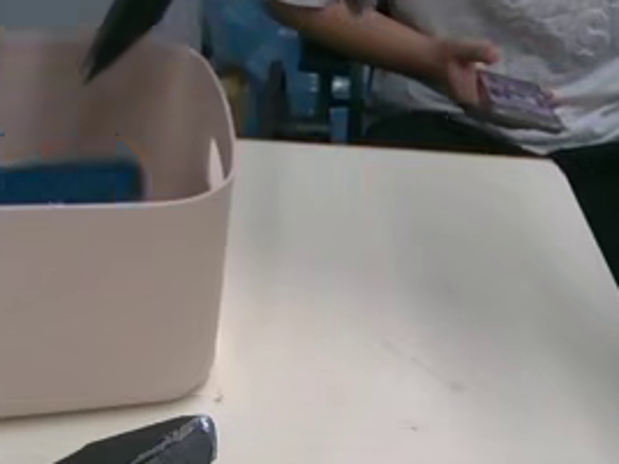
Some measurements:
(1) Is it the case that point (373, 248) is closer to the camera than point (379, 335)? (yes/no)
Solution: No.
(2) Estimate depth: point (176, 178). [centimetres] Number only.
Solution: 46.3
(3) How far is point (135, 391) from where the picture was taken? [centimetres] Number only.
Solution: 37.2
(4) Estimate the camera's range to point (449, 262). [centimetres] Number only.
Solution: 49.5
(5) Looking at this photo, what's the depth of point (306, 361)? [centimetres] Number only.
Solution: 41.5
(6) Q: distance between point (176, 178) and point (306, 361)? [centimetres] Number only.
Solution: 11.4
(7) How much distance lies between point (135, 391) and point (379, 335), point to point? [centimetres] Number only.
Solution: 12.0
